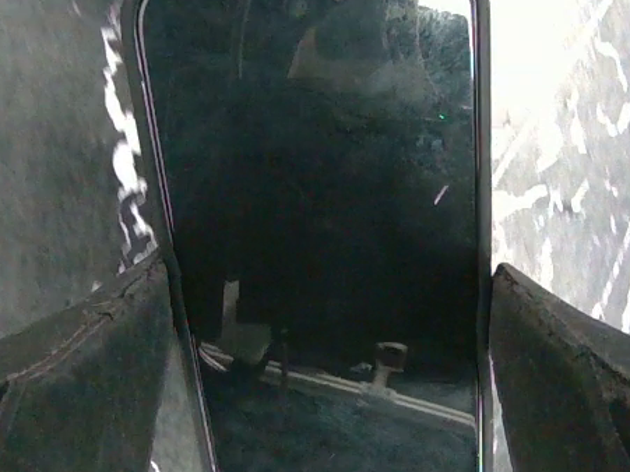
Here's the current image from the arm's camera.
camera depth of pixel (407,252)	13.1 cm
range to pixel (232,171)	12.8 cm
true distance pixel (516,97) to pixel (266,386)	9.2 cm
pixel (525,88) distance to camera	14.3 cm
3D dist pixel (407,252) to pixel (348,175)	2.1 cm
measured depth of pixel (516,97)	14.4 cm
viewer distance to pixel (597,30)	13.9 cm
